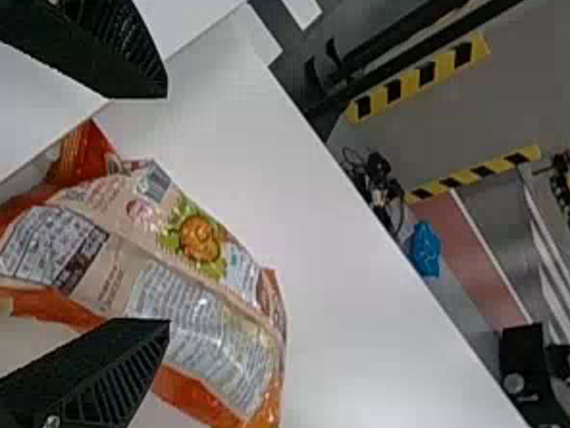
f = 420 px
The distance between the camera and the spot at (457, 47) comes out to 1.92 metres.
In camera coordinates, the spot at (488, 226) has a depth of 3.88 metres.
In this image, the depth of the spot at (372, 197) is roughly 2.16 metres.
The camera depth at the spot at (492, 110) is 2.00 metres.
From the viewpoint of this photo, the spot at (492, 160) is 2.17 metres away.
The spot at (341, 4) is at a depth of 2.86 metres.
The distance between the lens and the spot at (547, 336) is 3.13 metres.
